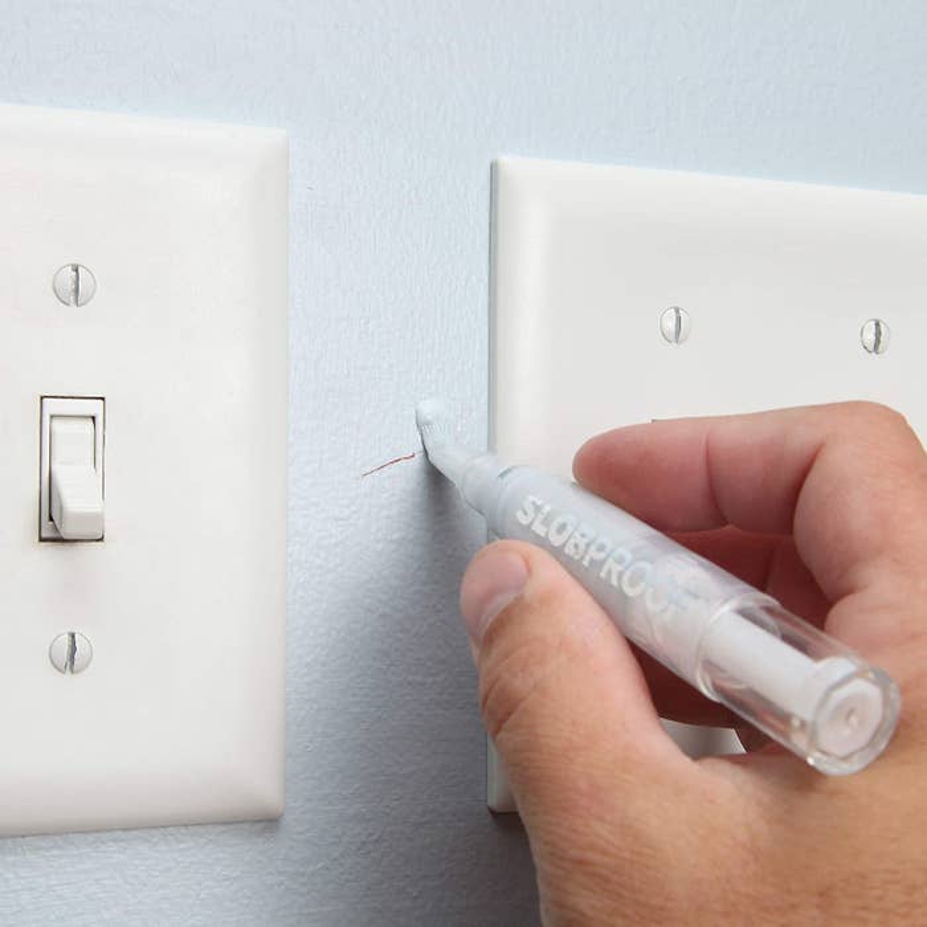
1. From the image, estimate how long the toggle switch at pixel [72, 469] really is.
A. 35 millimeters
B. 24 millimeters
B. 24 millimeters
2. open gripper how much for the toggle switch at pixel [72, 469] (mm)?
10 millimeters.
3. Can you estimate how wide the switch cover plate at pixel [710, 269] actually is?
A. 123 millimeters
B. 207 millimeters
A. 123 millimeters
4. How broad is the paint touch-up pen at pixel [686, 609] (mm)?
16 millimeters.
